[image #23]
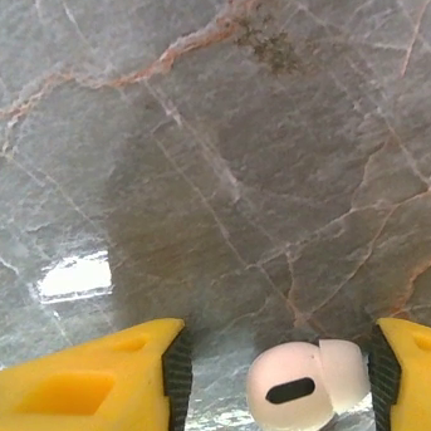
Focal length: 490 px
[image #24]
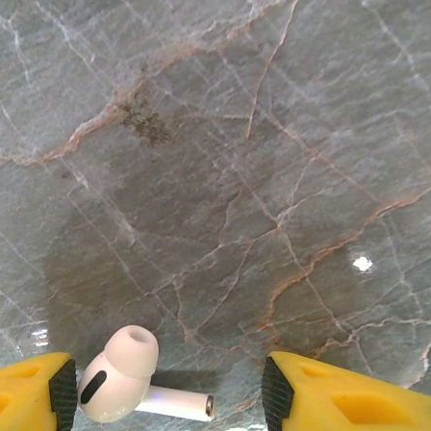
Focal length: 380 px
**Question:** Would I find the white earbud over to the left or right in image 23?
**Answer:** right

